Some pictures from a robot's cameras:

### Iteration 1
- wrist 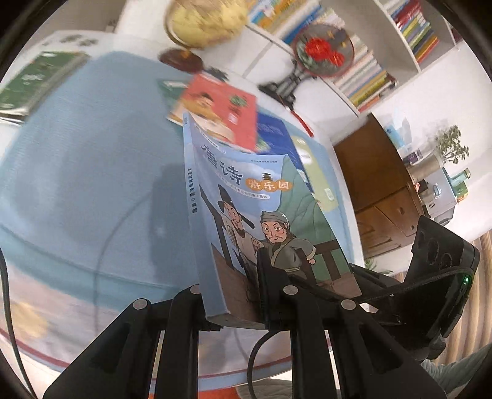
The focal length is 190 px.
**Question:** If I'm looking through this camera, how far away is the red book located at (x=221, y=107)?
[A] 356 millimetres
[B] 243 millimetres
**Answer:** [A] 356 millimetres

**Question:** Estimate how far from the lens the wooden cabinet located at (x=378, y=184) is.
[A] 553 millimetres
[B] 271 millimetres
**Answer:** [A] 553 millimetres

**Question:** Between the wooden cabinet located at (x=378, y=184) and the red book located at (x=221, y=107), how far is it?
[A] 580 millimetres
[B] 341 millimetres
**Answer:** [A] 580 millimetres

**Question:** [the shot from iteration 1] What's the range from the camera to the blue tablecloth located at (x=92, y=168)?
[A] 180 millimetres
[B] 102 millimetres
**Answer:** [A] 180 millimetres


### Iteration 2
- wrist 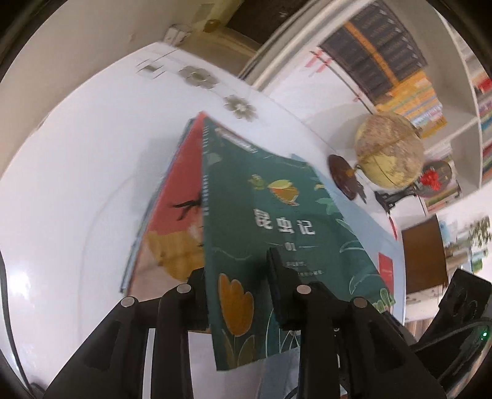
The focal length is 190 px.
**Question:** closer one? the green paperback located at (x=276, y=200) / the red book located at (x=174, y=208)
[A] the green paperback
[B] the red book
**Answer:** [B] the red book

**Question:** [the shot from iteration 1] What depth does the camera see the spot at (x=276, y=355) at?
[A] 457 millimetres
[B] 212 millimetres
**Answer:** [B] 212 millimetres

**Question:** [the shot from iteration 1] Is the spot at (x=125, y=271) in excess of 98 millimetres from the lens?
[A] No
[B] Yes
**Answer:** [B] Yes

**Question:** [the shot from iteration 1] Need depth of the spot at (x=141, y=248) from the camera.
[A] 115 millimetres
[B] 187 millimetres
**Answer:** [B] 187 millimetres

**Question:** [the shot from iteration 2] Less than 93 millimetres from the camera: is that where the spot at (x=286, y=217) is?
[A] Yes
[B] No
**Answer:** [B] No

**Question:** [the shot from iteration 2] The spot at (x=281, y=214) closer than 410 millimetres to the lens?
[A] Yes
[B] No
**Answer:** [A] Yes

